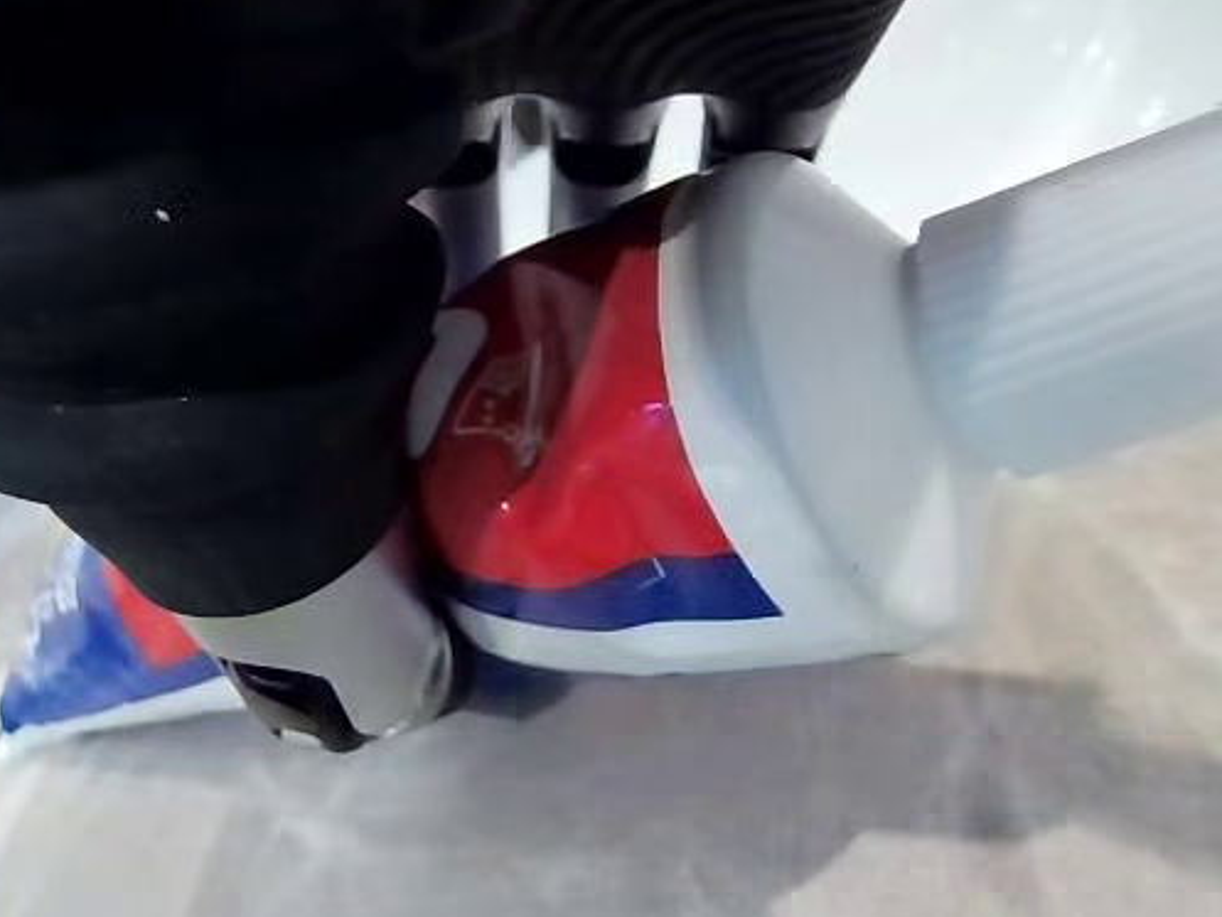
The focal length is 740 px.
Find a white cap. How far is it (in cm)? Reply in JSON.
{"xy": [1188, 276], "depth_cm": 5.8}
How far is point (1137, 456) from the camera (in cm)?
10.5
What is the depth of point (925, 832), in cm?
7.4
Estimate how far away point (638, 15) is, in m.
0.063
